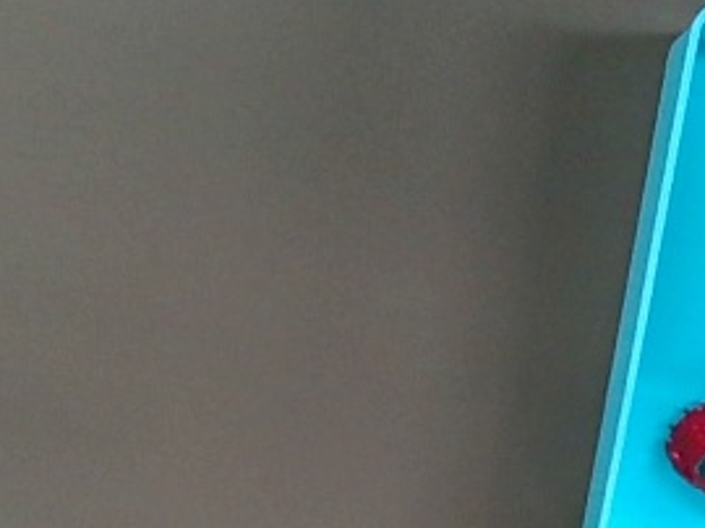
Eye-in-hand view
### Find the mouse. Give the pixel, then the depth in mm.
I'd need a view that shows the mouse, and this one doesn't.

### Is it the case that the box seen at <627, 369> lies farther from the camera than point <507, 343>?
no

